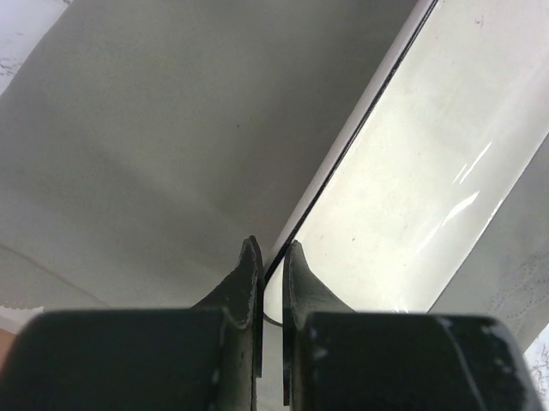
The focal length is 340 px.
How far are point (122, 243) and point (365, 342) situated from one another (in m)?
0.196

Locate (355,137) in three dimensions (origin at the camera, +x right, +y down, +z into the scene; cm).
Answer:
(4.0, -3.7, 17.8)

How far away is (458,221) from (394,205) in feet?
0.179

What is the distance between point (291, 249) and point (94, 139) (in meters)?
0.133

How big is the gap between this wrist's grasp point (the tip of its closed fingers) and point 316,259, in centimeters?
4.9

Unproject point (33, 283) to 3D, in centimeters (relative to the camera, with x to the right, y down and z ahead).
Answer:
(-14.5, 4.6, 19.6)

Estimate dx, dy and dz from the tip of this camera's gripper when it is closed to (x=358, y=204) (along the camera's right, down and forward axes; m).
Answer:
(0.046, -0.020, 0.040)

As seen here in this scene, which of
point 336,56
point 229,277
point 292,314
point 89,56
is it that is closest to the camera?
point 292,314

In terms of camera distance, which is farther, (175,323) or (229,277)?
(229,277)

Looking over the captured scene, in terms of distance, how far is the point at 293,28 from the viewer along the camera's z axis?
0.624 feet

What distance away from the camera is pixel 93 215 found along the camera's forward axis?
193 millimetres

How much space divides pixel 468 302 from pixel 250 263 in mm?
211

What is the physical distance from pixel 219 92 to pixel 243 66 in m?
0.020

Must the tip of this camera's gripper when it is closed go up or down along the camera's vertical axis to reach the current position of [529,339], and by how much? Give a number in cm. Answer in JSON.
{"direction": "down", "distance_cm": 9.3}

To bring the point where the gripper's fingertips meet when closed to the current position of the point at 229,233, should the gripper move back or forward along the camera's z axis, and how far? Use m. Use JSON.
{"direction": "forward", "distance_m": 0.060}

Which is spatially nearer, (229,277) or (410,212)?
(229,277)

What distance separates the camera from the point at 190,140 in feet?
0.636

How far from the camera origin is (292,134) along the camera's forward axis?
7.98 inches

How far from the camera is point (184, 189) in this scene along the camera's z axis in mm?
199

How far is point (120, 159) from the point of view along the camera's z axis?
190 mm

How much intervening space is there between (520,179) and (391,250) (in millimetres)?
115

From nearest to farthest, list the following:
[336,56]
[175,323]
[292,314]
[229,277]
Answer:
[175,323]
[292,314]
[229,277]
[336,56]

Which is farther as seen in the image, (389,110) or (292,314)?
(389,110)

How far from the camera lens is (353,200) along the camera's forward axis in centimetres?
18.8

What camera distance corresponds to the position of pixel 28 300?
19.9 cm

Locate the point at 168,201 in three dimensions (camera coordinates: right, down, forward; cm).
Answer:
(-6.6, -0.3, 19.9)

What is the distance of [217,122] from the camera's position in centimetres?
19.4
